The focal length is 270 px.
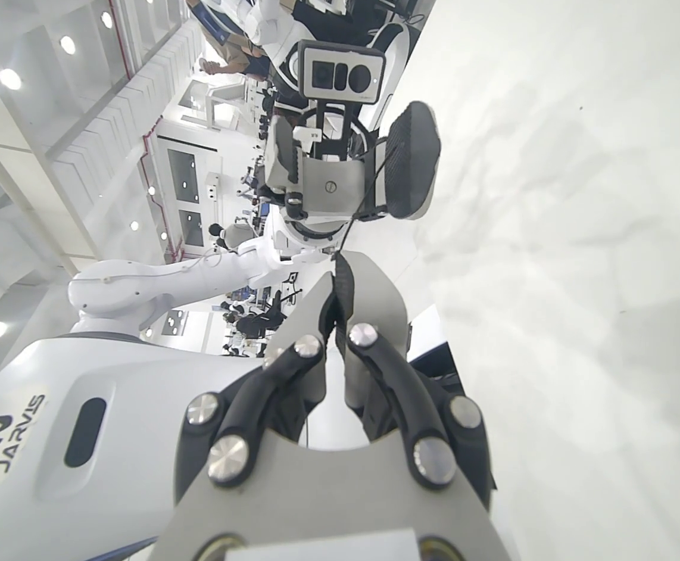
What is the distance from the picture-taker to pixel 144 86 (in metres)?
4.09

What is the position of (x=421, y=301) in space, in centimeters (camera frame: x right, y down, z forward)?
(42.6, 10.7, 136.9)

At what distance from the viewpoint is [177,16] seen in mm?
4388

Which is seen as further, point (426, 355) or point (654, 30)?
point (426, 355)

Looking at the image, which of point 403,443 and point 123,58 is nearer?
point 403,443

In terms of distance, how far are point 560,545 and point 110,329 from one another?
58.5 cm

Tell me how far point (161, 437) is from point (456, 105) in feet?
1.77

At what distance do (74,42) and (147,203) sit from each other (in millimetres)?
2302

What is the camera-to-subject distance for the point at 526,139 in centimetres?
20.8

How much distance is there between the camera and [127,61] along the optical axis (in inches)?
158.70

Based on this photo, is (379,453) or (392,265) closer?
(379,453)

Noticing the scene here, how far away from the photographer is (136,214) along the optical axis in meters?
4.79

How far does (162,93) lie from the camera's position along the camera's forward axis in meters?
4.46

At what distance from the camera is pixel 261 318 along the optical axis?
9.943 ft

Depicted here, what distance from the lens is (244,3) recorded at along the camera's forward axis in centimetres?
105.2

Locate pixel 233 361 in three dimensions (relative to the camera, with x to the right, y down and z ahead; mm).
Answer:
(-178, 136, 459)

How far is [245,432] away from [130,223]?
234.89 inches
